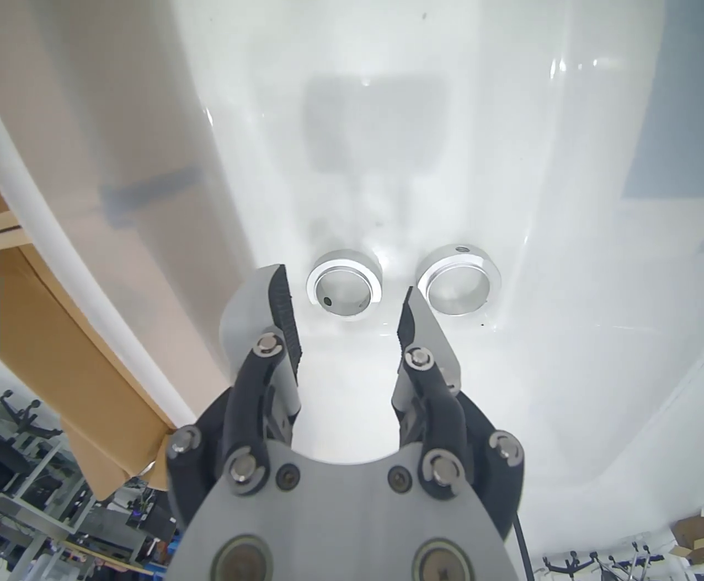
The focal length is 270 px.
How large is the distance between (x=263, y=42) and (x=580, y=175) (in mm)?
170

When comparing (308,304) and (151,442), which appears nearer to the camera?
(308,304)

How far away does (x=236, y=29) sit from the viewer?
0.366ft

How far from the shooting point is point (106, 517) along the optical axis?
282.7 cm

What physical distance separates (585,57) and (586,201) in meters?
0.068

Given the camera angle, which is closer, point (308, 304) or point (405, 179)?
point (405, 179)

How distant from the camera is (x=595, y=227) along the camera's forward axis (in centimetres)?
14.8

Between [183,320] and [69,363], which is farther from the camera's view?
[69,363]

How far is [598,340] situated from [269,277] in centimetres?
24.1

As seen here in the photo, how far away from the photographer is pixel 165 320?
10.9cm

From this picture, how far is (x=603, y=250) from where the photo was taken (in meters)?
0.155

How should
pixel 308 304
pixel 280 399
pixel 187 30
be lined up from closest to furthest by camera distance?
pixel 280 399
pixel 187 30
pixel 308 304

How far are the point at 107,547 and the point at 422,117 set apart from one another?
486.6cm

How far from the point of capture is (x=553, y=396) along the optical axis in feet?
0.766

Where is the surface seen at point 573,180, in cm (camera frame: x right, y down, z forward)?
(11.6, -5.8, 13.6)

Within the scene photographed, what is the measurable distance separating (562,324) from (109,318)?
25.8 cm

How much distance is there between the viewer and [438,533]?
0.166ft

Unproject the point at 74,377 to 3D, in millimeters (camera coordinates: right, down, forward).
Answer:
(-286, 90, 244)

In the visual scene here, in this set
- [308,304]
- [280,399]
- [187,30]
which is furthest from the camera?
[308,304]

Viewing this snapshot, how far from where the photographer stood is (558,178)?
0.136m

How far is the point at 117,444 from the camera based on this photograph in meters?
0.285

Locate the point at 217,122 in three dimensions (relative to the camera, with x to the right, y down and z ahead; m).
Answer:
(-0.070, -0.088, 0.132)

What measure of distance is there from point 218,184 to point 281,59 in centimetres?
6.9
